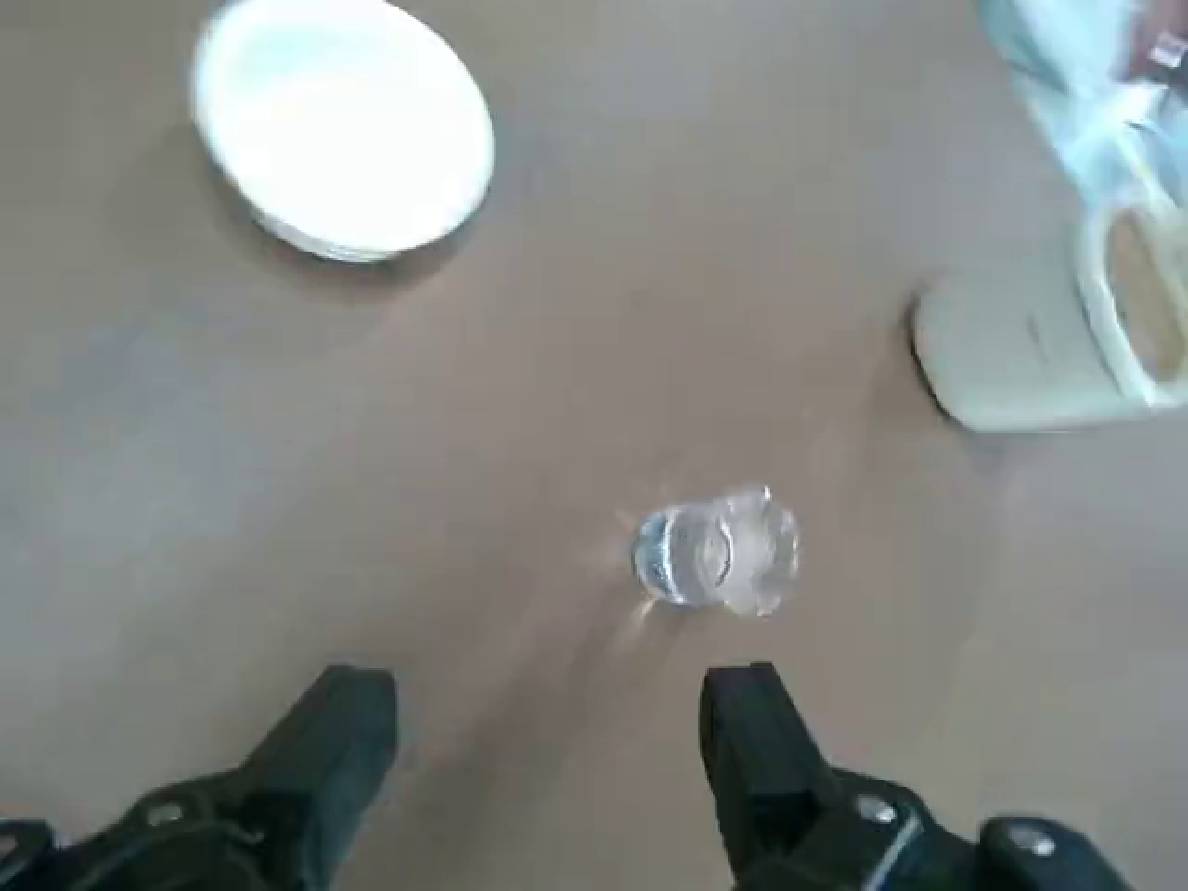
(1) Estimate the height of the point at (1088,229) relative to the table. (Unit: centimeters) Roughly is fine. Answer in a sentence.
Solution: Its height is 13 cm.
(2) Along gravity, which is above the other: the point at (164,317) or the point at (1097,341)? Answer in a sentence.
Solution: The point at (1097,341) is higher.
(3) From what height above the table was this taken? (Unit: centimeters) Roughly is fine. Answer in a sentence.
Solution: It's 34 cm up.
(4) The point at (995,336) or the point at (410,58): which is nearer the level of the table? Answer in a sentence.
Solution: The point at (410,58) is lower.
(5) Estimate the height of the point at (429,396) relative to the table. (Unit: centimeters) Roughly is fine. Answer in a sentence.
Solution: Its height is 0 cm.
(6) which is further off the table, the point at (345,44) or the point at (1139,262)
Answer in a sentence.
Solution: The point at (1139,262) is higher.
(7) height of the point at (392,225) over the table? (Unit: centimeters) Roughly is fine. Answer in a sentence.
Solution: Its height is 3 cm.
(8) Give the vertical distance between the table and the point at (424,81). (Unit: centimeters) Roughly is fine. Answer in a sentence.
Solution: Its height is 3 cm.
